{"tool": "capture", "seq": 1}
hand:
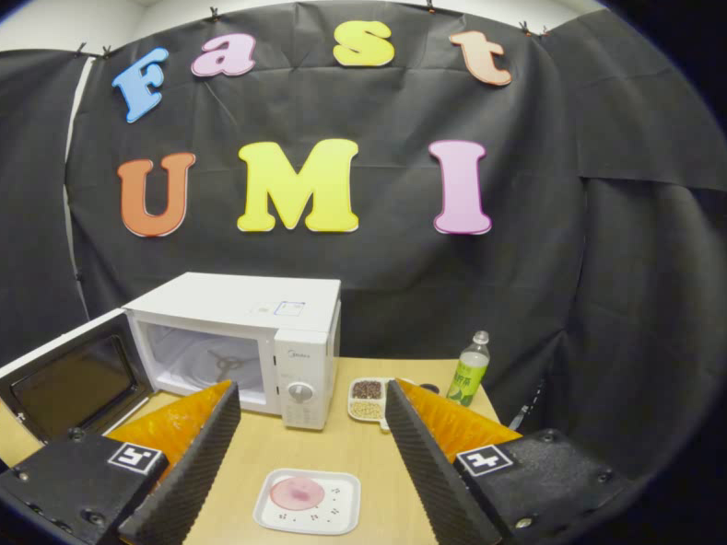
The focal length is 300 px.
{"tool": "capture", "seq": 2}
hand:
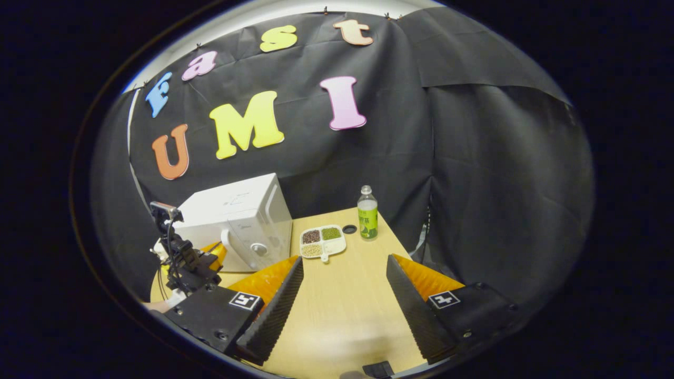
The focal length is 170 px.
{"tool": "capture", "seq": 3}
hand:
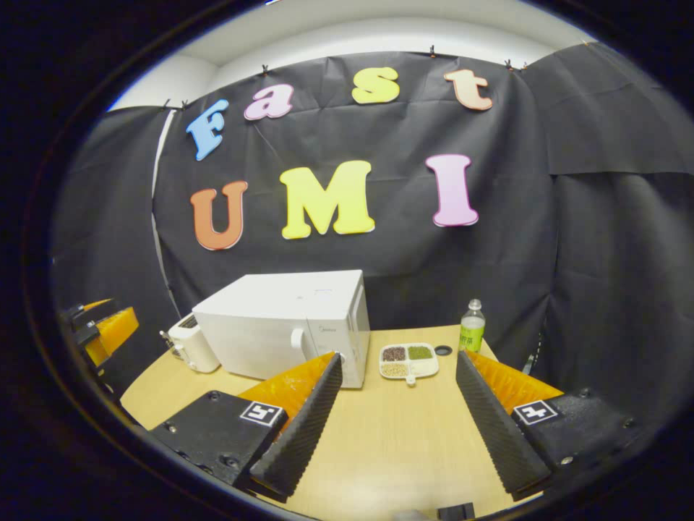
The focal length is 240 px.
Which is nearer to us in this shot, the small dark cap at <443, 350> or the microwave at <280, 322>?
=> The microwave
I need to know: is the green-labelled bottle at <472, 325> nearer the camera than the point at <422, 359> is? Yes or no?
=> Yes
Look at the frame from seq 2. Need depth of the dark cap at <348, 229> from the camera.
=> 63.3 cm
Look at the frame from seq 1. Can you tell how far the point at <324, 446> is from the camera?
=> 45.9 cm
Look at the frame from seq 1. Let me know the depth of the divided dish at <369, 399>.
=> 60.0 cm
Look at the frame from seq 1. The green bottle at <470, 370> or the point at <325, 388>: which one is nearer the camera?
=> The point at <325, 388>
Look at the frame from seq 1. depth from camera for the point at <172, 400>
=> 50.3 cm
